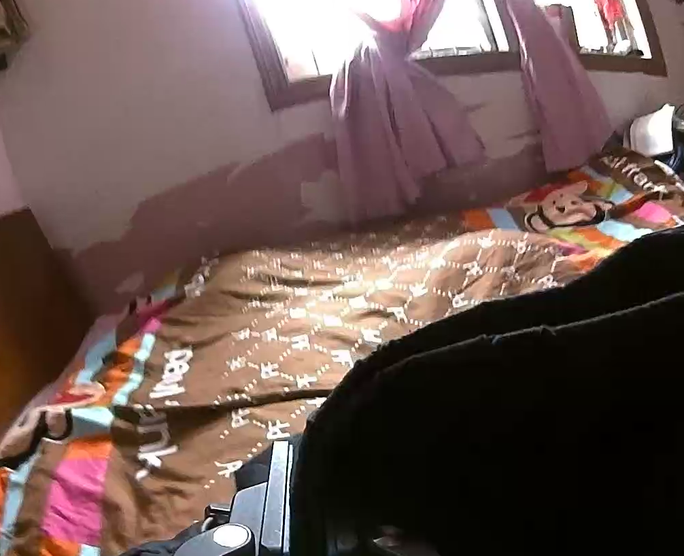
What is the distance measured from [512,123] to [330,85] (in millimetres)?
632

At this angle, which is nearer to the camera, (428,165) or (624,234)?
(624,234)

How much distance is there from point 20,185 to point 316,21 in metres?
1.14

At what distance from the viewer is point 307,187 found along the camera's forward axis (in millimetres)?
1308

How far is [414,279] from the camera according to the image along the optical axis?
0.73 m

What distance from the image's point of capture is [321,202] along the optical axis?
1.33 meters

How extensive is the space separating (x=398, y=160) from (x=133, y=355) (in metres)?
0.90

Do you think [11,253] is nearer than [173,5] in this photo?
Yes

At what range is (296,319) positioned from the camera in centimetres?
69.2

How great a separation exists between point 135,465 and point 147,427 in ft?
0.21

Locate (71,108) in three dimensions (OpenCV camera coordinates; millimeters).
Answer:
(-862, -611, 1097)

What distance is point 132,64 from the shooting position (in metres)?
1.10

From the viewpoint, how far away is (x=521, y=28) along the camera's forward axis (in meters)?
1.19

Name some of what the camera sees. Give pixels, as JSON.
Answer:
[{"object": "black garment", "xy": [602, 419]}]

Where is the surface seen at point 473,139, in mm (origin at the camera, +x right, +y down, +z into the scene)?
(435, -465, 1282)

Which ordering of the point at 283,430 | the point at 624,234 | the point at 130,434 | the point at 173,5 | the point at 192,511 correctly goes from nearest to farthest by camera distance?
the point at 192,511, the point at 283,430, the point at 130,434, the point at 624,234, the point at 173,5

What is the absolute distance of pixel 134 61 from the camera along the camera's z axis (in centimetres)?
110.2

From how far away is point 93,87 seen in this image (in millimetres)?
1095
